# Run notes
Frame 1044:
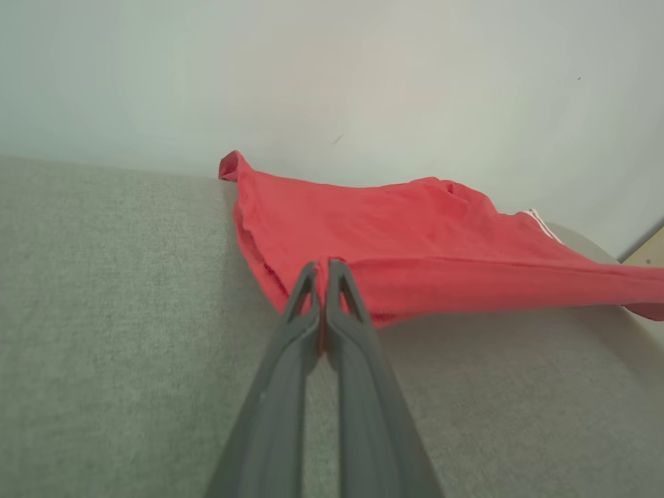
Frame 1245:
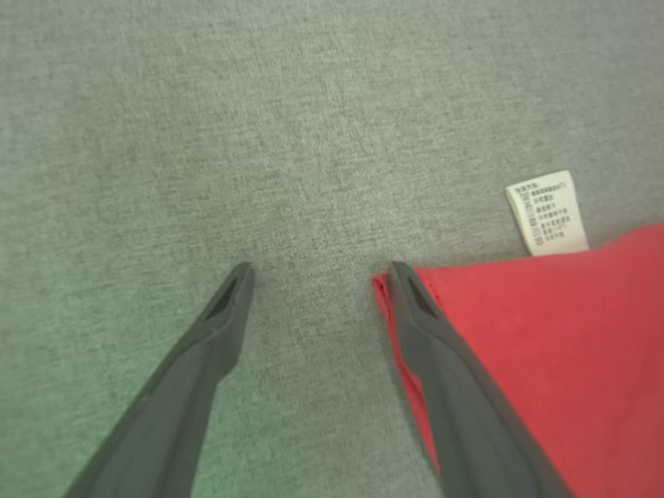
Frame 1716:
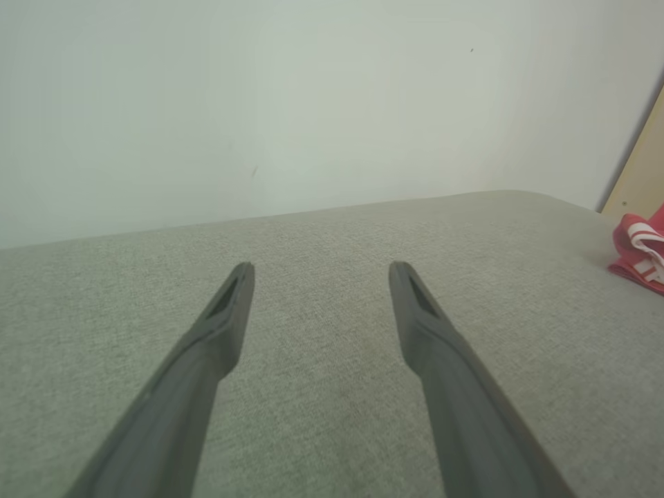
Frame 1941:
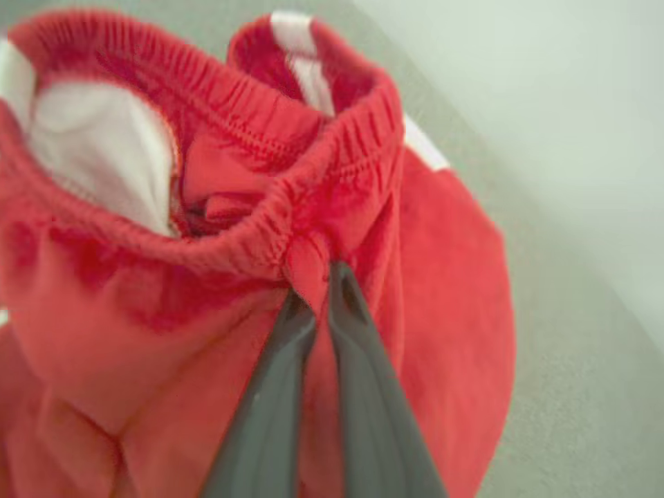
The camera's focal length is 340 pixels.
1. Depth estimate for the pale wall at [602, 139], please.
I'd estimate 362 mm.
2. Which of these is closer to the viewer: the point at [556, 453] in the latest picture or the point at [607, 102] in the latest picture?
The point at [556, 453] in the latest picture is closer.
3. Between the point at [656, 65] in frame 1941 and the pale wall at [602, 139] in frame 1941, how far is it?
Close to 78 mm.
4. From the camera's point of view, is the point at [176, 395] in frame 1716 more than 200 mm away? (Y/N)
N
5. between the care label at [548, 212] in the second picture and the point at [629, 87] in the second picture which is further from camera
Farther: the point at [629, 87] in the second picture
